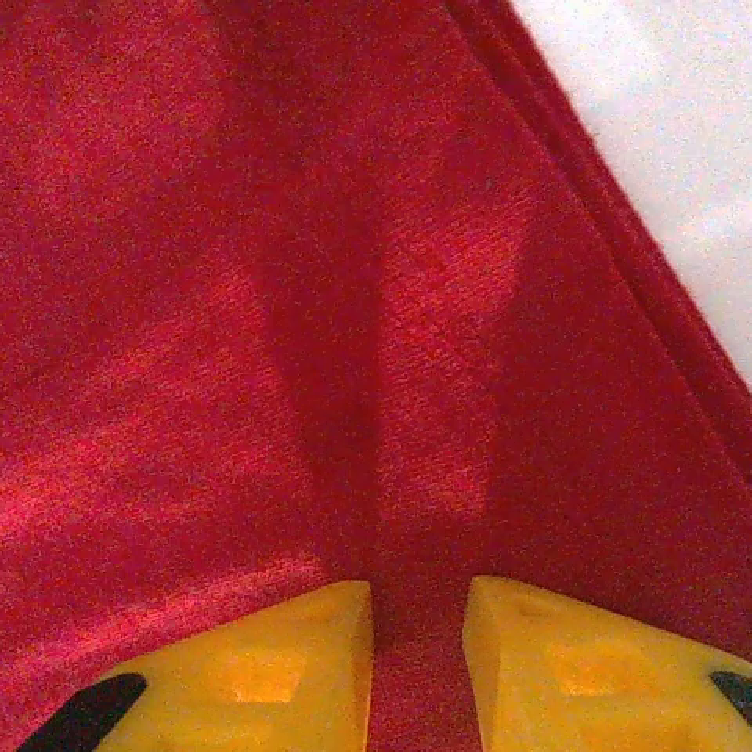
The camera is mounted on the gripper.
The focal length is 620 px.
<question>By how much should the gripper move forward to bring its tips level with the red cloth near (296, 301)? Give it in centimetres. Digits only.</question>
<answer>1.5</answer>
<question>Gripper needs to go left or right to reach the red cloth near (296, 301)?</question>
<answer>left</answer>
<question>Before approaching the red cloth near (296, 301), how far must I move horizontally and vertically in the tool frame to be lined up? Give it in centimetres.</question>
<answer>1.8 left, 4.4 up</answer>
